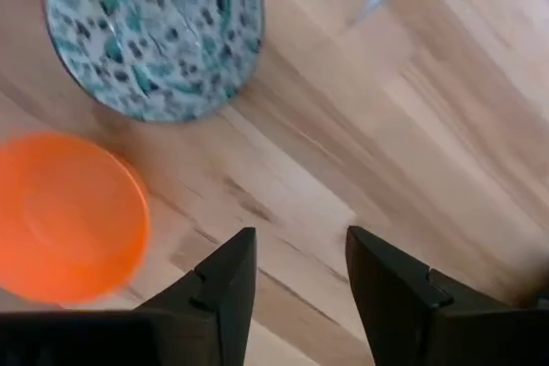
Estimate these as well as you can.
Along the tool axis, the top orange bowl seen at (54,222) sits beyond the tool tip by 4.9 inches.
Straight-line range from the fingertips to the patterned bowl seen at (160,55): 7.4 inches.
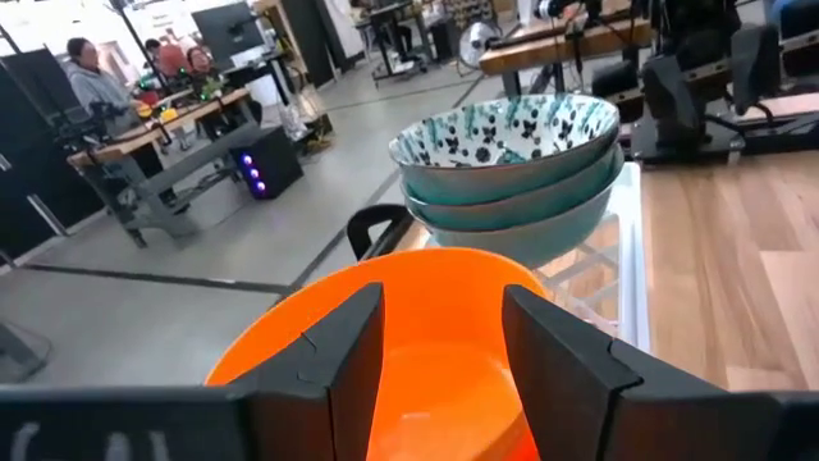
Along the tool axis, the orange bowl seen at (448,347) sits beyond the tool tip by 2.4 inches.
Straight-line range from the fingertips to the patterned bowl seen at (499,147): 7.3 inches.
